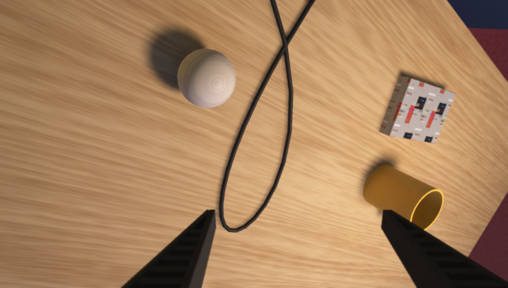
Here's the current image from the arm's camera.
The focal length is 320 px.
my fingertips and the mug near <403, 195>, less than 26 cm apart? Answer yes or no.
No.

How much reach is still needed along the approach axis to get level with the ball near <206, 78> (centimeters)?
~20.5 cm.

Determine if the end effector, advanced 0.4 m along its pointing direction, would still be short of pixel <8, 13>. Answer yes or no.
No.

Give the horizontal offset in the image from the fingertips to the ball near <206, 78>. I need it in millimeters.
62 mm to the left.

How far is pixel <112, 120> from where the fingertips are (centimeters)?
~27.0 cm.

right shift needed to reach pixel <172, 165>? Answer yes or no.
No.

